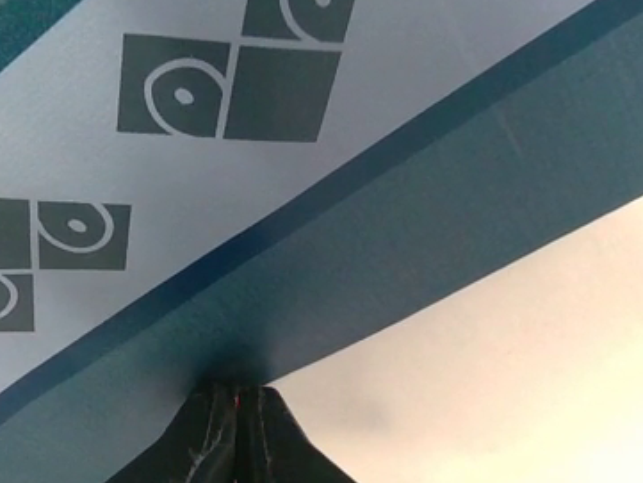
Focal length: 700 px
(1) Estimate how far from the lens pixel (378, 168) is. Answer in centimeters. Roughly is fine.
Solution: That's 12 centimeters.
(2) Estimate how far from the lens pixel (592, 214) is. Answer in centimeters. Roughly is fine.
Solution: That's 13 centimeters.
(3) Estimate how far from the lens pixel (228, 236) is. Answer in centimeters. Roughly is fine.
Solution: That's 12 centimeters.
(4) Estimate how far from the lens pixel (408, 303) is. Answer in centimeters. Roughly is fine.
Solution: That's 14 centimeters.
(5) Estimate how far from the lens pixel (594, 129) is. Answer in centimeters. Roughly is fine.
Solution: That's 12 centimeters.
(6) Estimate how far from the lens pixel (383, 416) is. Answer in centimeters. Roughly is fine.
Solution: That's 16 centimeters.
